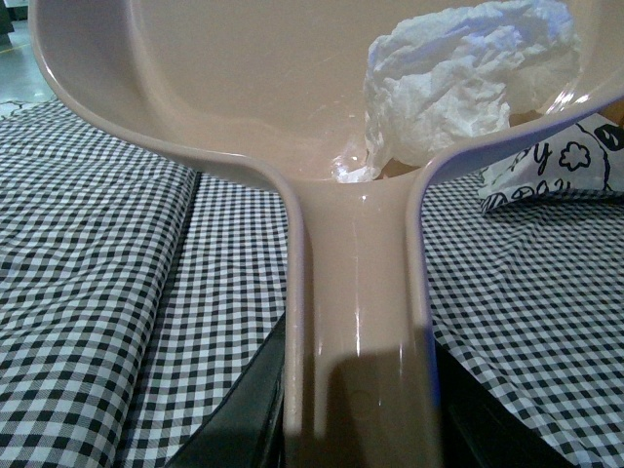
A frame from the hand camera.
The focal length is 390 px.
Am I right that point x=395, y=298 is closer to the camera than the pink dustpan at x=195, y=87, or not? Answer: Yes
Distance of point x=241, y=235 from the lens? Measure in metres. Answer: 0.738 m from the camera.
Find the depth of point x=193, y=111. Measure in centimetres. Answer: 17.1 cm from the camera.
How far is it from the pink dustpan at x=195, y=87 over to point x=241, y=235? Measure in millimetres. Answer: They're about 574 mm apart.
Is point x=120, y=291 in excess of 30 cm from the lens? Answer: Yes
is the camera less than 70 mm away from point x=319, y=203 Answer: No
